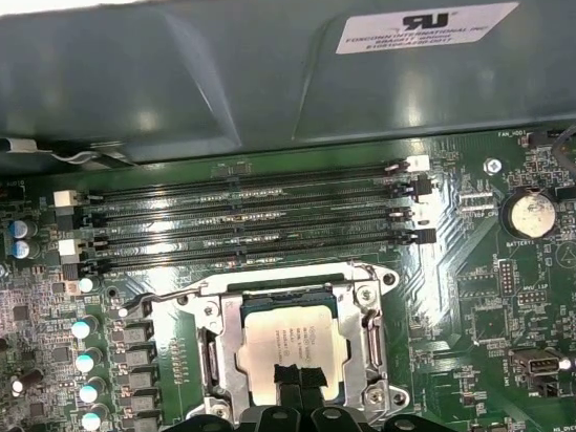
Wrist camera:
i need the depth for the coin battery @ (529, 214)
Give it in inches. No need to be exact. 7 inches, roughly.
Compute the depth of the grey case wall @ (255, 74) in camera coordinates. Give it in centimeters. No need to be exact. About 10 centimeters.
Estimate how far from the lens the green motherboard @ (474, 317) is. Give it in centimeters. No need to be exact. Around 20 centimeters.
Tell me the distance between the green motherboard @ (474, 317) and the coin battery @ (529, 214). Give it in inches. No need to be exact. Estimated: 2 inches.
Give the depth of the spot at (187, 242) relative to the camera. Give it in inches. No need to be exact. That's 7 inches.
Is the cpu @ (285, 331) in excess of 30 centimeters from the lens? no
